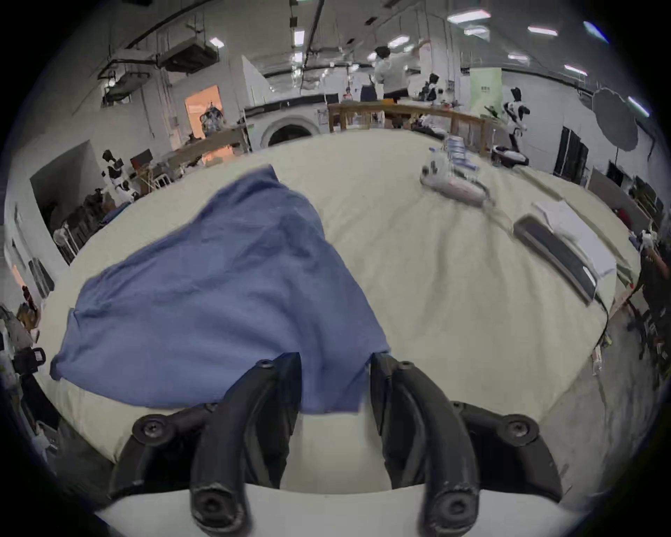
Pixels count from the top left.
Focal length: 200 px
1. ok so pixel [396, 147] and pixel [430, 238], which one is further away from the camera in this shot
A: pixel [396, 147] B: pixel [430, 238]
A
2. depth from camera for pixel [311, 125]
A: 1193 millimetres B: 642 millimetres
A
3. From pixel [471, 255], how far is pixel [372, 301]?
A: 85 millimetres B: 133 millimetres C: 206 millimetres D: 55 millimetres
B
